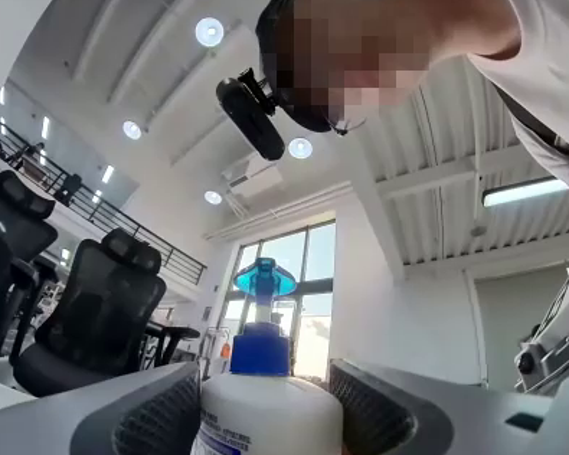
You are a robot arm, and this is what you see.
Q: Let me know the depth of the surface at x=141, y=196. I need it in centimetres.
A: Approximately 584.4cm.
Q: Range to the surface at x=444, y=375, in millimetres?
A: 2403mm, roughly.
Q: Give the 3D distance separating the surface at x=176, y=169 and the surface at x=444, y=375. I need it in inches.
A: Roughly 345.4in.
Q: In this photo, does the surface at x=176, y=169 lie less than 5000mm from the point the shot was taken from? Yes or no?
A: no
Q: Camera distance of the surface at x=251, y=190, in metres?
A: Around 6.366m.
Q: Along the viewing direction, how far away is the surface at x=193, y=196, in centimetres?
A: Somewhere near 749.0cm.
